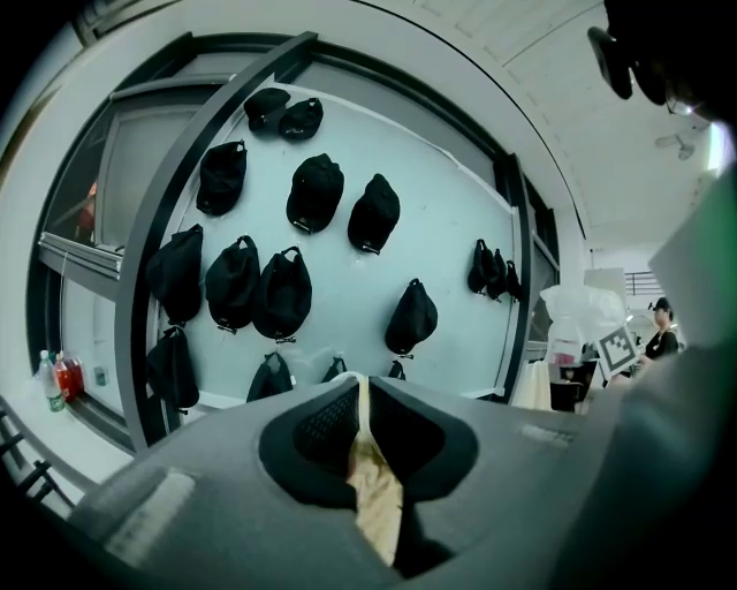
pixel (388, 143) range from camera (metres): 0.613
measured depth of pixel (351, 332) (metres): 0.546
depth of pixel (449, 150) (metres): 0.876
pixel (283, 362) compared to pixel (443, 387), nearer: pixel (283, 362)
camera-to-pixel (511, 299) distance (metres): 0.889
range to pixel (367, 287) (metres): 0.567
3D distance between pixel (511, 299) and pixel (443, 387) (metres): 0.705
